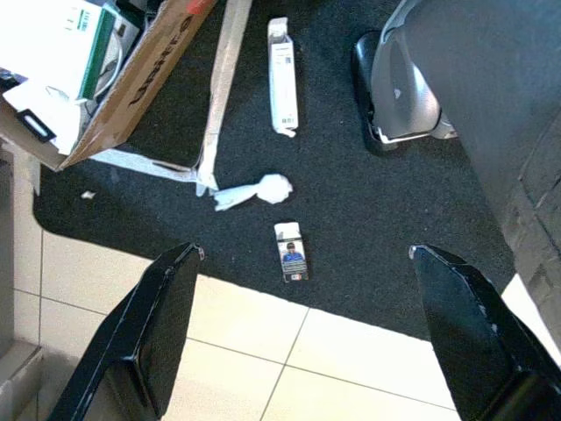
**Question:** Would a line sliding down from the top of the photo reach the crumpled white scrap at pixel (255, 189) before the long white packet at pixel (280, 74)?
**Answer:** no

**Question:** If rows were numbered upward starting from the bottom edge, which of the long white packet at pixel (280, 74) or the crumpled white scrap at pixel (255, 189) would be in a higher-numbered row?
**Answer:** the long white packet

